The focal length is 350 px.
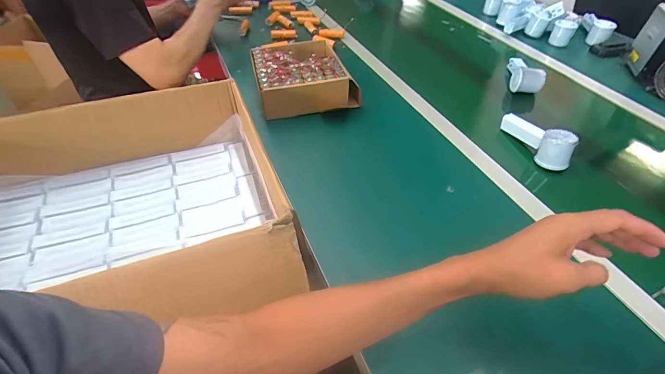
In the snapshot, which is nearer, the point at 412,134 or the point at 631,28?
the point at 412,134

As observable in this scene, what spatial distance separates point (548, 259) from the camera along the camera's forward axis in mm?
314

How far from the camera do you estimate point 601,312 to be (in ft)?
1.34

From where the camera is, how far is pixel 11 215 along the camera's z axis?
0.58 m

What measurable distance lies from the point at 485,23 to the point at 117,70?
110.7 cm

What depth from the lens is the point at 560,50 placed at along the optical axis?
3.366 feet

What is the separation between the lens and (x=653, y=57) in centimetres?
83.1

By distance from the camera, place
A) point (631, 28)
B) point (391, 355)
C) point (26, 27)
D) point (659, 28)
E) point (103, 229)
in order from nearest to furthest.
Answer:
point (391, 355) < point (103, 229) < point (659, 28) < point (631, 28) < point (26, 27)

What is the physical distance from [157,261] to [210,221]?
0.20 m

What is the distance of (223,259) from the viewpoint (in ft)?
1.34

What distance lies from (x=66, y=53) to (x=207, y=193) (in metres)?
0.55

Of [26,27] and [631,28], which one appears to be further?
[26,27]

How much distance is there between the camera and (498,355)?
17.62 inches

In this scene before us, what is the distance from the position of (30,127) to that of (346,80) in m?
0.56

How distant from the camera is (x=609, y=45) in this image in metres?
0.97

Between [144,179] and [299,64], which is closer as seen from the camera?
[144,179]

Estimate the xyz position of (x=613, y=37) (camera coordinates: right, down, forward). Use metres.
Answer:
(0.796, -0.424, 1.004)

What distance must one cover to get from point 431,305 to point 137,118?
60.1 centimetres

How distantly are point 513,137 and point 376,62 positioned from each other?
1.635 ft

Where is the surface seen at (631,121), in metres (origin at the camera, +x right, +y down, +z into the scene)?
(0.776, -0.170, 0.918)

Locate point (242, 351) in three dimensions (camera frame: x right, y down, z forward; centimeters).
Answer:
(-8.3, 15.2, 32.6)

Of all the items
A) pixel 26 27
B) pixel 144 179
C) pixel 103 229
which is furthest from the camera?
pixel 26 27

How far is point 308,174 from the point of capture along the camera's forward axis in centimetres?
84.5
